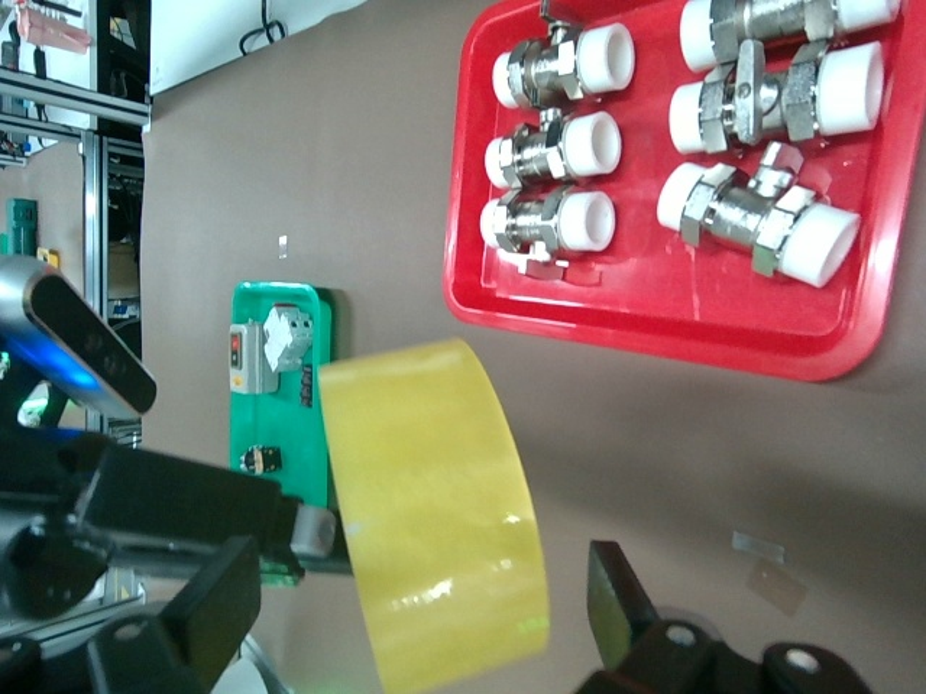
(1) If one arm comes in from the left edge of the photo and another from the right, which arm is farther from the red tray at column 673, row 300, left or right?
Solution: left
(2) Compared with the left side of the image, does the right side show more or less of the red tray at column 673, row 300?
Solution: more
